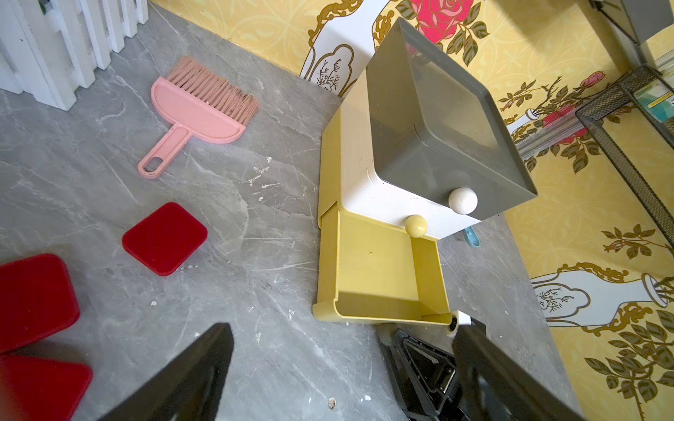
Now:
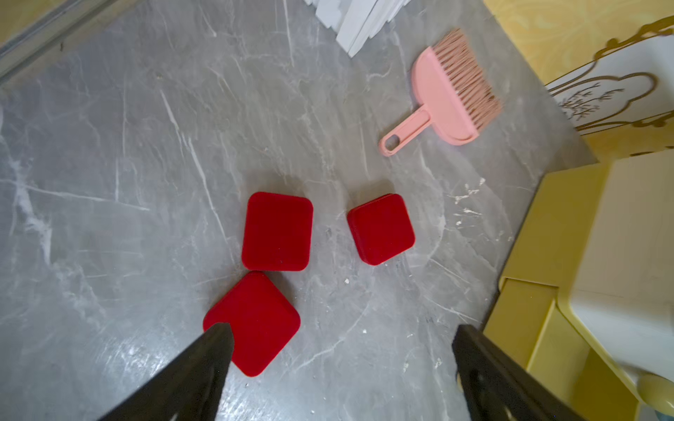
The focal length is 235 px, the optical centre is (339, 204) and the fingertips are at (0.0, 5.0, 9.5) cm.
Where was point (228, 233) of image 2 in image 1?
out of view
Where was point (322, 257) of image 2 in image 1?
[109, 298]
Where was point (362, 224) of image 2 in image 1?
[137, 245]
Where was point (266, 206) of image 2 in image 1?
out of view
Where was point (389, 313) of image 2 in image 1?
[219, 304]
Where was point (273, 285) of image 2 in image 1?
[40, 359]
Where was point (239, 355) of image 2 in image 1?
out of view
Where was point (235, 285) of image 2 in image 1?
out of view
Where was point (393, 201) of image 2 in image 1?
[167, 210]
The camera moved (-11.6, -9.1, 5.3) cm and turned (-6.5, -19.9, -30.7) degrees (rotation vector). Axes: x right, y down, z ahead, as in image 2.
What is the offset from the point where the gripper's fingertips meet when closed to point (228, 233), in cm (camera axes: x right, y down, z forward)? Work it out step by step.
Match in image 1: out of view, so can't triangulate
Estimated depth ≈ 19.8 cm
Right of the camera ≈ -9.4 cm
Down from the camera ≈ 2.3 cm
Offset = (right, down, depth) - fingertips = (-9.4, 2.3, 19.8) - (0.0, 5.0, 9.5) = (-9.4, -2.7, 10.3) cm
Is that point where the fingertips would close? no
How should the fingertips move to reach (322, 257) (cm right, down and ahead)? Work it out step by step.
Match in image 1: (109, 298)
Lens distortion: small
Without the rotation = (109, 298) rotated by (6.5, 19.9, 30.7) degrees = (226, 171)
Parallax in x = 226 - 322 = -96 px
Pixels from centre = 226 - 339 = -113 px
Depth = (focal length · move right - pixels from centre · move ahead) / parallax = (235 · (-11.6) - (-113) · 5.3) / (-96) = (-2726 - (-598.9)) / (-96) = -2127.1 / (-96) = 22.2 cm
Right of the camera ≈ -1.6 cm
Down from the camera ≈ 4.7 cm
Offset = (right, down, depth) - fingertips = (-1.6, 4.7, 22.2) - (0.0, 5.0, 9.5) = (-1.6, -0.3, 12.7) cm
Is that point where the fingertips would close? no
